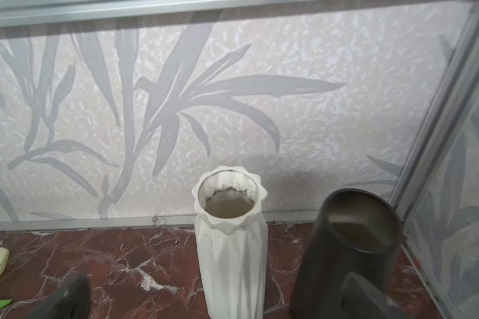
Which way, left or right in the image, would the dark tapered vase located at <347, 265> be shoved if the fluted white ceramic vase located at <231, 255> were pushed straight into it?
Answer: right
Should someone push the dark tapered vase located at <347, 265> rightward, as the camera sees it, to bring it within the gripper's reach?
Answer: no
